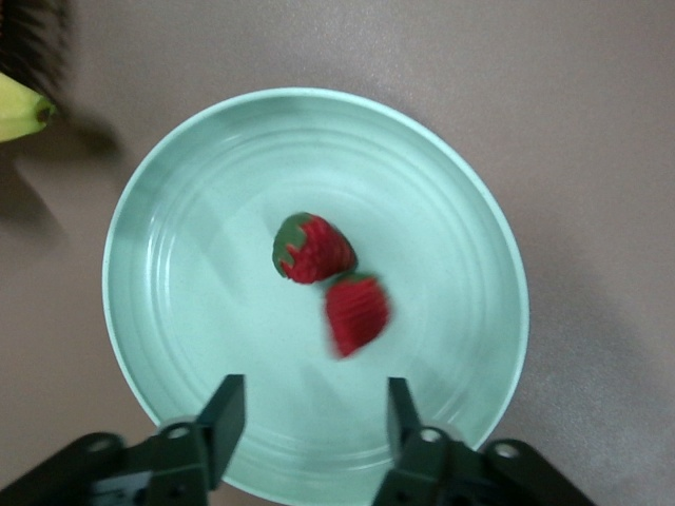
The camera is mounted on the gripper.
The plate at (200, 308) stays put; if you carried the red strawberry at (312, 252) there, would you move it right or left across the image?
left
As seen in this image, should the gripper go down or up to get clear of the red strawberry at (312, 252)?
down
